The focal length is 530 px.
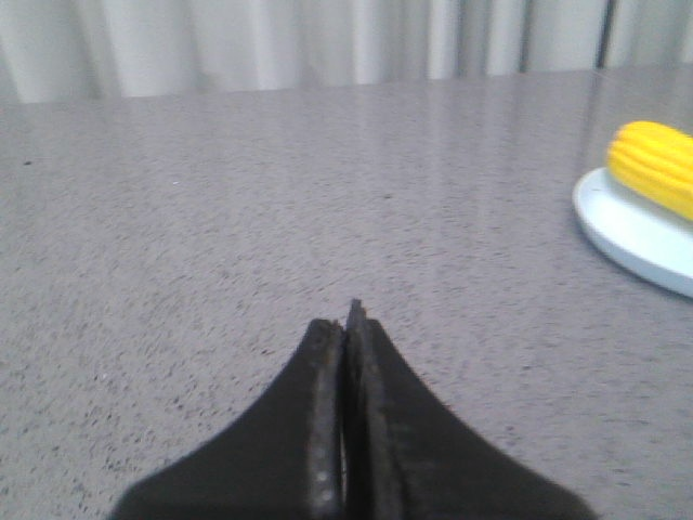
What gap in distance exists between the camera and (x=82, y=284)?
34.4cm

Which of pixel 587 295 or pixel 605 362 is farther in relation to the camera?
pixel 587 295

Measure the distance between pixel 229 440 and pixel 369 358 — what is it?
0.114 feet

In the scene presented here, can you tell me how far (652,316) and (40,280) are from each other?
1.235 feet

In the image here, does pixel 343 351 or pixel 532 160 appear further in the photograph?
pixel 532 160

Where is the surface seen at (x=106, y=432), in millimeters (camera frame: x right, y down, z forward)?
(-110, 90, 245)

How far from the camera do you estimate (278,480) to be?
2.37 inches

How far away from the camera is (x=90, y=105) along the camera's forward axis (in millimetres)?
681

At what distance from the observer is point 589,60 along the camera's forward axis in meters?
0.760

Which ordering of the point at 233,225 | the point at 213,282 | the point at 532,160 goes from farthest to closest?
the point at 532,160
the point at 233,225
the point at 213,282

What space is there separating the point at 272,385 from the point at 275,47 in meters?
0.670

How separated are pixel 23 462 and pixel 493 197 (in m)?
0.352

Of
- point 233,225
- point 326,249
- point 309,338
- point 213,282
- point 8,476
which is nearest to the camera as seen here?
point 309,338

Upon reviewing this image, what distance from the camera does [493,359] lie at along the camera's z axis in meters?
0.277

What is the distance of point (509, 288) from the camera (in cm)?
32.8

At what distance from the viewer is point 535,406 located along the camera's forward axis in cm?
24.9

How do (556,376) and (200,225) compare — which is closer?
(556,376)

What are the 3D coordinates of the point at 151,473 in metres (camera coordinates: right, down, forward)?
(-0.082, 0.100, 0.224)

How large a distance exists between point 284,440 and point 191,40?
2.317ft

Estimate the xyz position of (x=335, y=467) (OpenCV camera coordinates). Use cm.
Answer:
(-0.2, 3.0, 6.8)

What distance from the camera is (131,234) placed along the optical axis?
39.8cm

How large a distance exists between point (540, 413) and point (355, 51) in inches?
22.89

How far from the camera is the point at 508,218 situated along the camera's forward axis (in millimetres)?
402
